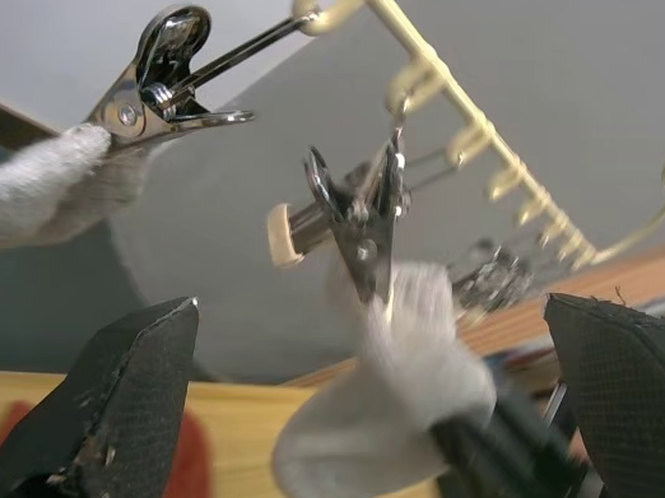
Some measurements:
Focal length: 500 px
Input: Any idea how far the spot at pixel (200, 447) is from the spot at pixel (627, 474), in centimetres?
Output: 32 centimetres
Input: Find the depth of the spot at pixel (200, 447). [centimetres]
Output: 35 centimetres
Input: What depth does the camera see the spot at pixel (120, 406) at, in centimetres?
Output: 7 centimetres
Input: Estimate how far from the lens the spot at pixel (640, 398) is. [centimetres]
Output: 7 centimetres
Input: What's the depth to the spot at pixel (69, 423), in centimetres?
Output: 6 centimetres
Input: Let me know the depth of the spot at pixel (593, 325). [centimetres]
Output: 9 centimetres
